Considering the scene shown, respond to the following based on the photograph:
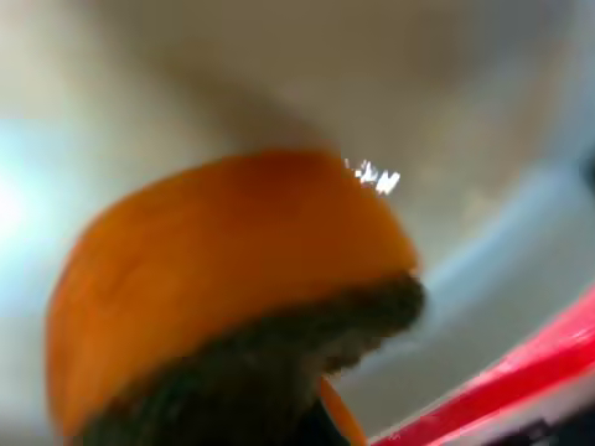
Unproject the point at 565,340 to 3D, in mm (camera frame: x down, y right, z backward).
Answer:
(64, 146, -231)

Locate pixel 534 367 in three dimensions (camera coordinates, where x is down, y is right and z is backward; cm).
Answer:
(8.2, 13.5, -24.0)

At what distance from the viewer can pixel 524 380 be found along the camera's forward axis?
0.245 meters

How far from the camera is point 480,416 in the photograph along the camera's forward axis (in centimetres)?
24.1

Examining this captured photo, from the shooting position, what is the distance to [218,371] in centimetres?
6.5

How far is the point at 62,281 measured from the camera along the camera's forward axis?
0.250ft

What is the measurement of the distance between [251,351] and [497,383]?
8.42 inches

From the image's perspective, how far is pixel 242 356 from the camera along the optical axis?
0.066m

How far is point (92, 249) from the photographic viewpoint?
0.075 m

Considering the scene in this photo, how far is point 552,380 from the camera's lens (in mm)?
264

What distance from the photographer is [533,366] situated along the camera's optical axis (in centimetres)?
23.8
